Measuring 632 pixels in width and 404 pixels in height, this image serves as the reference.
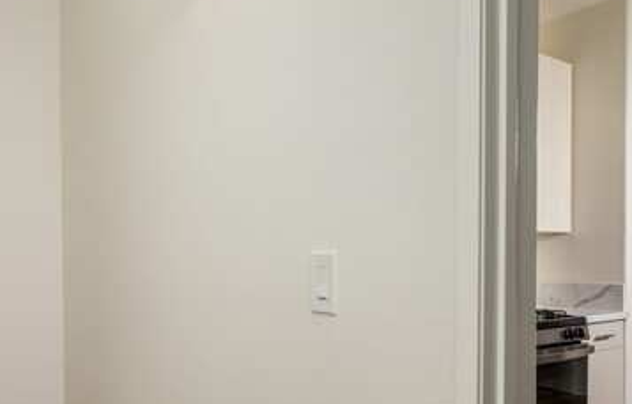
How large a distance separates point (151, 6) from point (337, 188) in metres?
1.34

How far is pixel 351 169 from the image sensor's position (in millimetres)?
1171

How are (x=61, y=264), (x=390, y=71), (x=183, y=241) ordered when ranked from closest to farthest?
(x=390, y=71) < (x=183, y=241) < (x=61, y=264)

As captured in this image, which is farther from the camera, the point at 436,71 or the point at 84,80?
the point at 84,80

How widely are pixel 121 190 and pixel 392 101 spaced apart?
5.54 ft

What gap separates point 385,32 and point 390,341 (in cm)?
55

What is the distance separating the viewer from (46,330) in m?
3.37

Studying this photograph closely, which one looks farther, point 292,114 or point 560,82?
point 560,82

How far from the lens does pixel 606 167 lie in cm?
367

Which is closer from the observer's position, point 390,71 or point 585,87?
point 390,71

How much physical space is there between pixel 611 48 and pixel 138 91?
9.48 feet

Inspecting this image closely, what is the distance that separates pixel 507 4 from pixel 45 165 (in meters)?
3.10

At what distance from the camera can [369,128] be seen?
1126 millimetres

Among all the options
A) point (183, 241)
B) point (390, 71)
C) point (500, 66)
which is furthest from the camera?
point (183, 241)

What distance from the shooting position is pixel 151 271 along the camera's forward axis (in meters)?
2.14

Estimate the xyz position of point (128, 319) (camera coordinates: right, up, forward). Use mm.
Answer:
(-745, -468, 2357)

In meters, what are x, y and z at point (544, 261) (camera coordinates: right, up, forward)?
(1.51, -0.40, 3.99)

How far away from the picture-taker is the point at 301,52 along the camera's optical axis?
1.34 metres

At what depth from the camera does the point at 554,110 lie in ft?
12.3

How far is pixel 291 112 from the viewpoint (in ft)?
4.49

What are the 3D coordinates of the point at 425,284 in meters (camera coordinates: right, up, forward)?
(0.18, -0.14, 0.99)

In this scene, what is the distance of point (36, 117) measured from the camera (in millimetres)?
3414

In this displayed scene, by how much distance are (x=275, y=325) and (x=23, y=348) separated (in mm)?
2481
